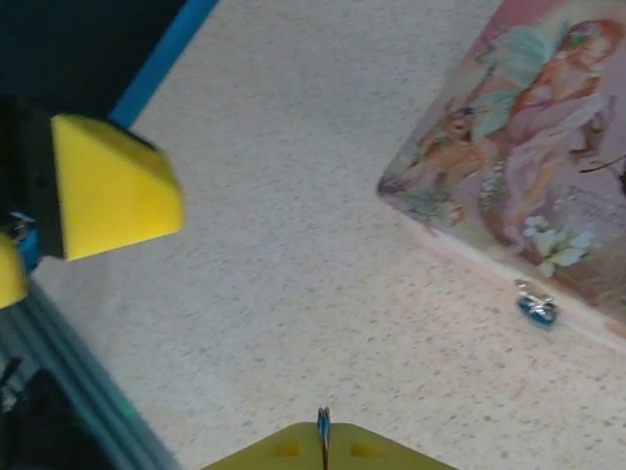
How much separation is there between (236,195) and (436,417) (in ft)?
0.984

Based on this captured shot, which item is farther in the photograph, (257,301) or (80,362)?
(80,362)

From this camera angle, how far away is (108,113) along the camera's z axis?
742 millimetres

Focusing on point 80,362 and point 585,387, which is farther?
point 80,362

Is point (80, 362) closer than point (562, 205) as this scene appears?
No

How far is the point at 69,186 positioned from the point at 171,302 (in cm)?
34.2

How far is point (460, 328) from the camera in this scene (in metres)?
0.366

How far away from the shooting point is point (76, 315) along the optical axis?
59.1cm

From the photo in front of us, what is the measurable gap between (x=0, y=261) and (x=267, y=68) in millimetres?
511

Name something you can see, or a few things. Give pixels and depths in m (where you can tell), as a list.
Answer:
- padlock (538, 306): 0.290 m
- pink picture box (591, 164): 0.282 m
- key (323, 425)

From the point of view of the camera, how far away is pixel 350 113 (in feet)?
1.639

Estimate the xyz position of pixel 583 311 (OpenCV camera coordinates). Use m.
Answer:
(0.141, 0.040, 0.260)

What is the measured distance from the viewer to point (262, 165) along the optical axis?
53.2 cm

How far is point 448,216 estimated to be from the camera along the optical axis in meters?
0.311

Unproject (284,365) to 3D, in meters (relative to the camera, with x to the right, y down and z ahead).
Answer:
(-0.024, 0.110, 0.427)

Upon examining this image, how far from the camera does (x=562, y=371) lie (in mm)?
323

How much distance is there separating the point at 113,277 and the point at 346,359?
1.038ft

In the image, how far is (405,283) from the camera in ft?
1.318
